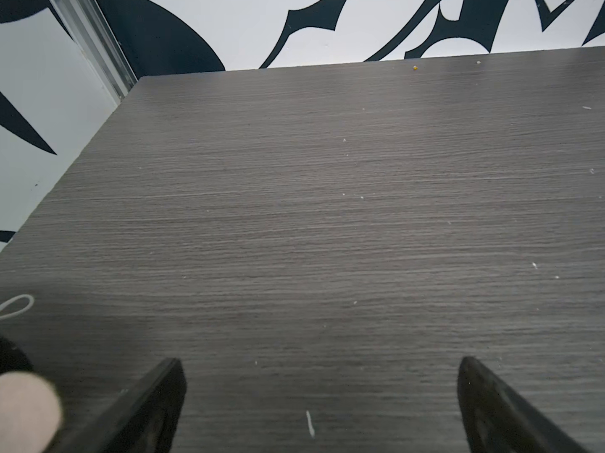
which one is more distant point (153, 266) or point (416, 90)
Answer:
Point (416, 90).
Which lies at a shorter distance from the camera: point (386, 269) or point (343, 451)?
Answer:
Point (343, 451).
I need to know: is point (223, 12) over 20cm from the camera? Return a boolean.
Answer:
True
